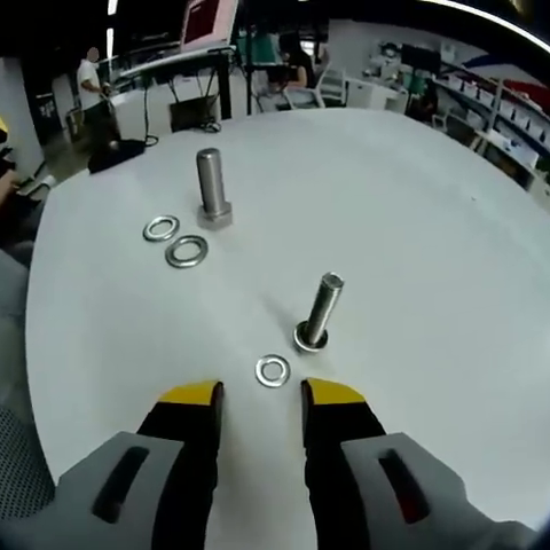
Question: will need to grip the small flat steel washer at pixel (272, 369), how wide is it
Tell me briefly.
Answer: Maybe 2.0 cm.

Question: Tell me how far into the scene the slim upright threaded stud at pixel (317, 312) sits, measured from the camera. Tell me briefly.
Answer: That's 10.6 cm.

